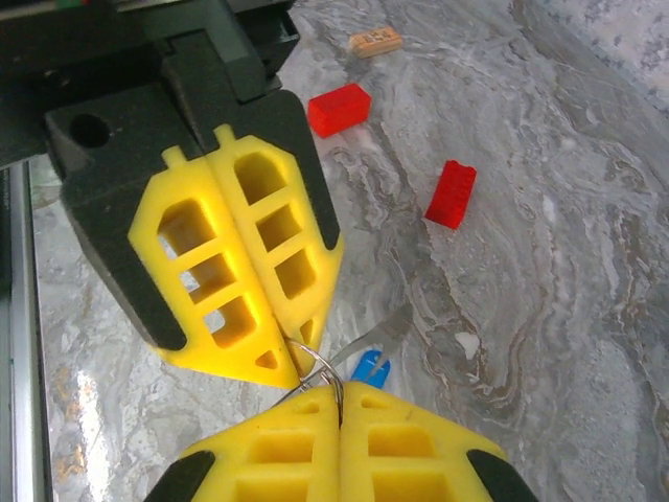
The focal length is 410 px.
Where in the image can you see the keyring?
(317,368)

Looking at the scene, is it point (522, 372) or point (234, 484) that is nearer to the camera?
point (234, 484)

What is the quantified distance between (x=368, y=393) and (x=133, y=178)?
6.1 cm

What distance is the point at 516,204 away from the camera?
40.1 cm

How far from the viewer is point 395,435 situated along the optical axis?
0.072m

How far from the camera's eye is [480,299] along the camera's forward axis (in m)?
0.340

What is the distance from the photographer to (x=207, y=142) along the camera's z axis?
0.257 feet

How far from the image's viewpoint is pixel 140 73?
3.02 inches

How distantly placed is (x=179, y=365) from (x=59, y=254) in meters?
0.300

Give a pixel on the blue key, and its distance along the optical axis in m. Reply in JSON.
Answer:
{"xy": [369, 365], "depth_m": 0.299}

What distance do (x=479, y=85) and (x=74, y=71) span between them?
51.6cm

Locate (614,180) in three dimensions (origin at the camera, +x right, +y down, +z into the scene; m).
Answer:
(0.301, -0.077, 0.437)

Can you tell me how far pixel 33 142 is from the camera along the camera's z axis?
0.270 feet

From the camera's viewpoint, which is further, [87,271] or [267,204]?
[87,271]

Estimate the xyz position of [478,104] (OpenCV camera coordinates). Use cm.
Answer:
(16.8, -17.4, 47.9)

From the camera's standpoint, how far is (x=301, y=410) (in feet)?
0.260

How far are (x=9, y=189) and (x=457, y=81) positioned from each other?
0.478m

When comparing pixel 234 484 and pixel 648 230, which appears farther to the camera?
pixel 648 230

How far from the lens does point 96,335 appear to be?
11.37 inches
